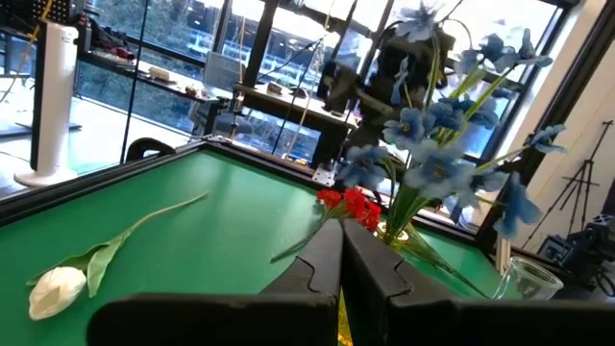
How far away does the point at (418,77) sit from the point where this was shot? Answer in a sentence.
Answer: That's 40.4 centimetres.
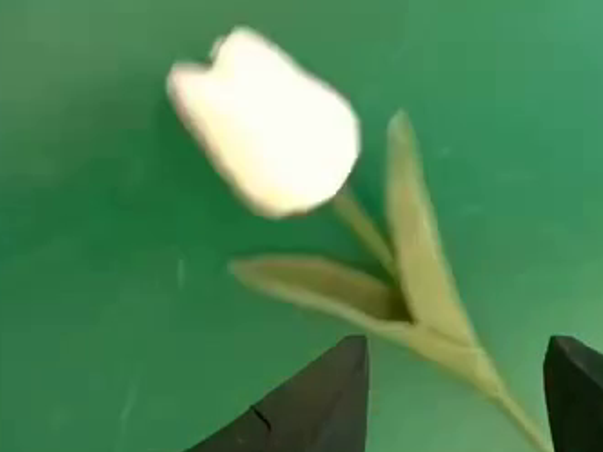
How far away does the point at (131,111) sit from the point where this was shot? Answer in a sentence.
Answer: That's 18.6 centimetres.
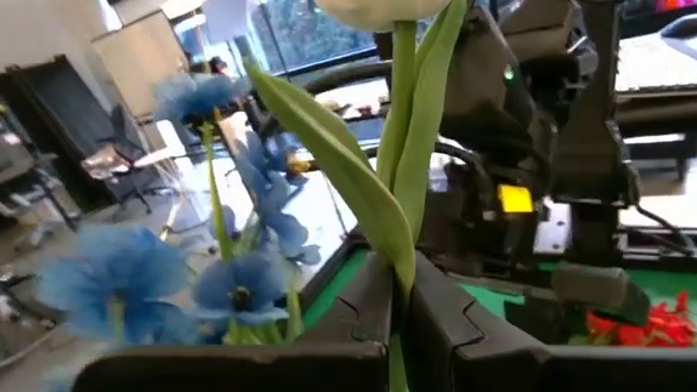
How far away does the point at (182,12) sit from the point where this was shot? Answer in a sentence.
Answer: That's 391.6 centimetres.
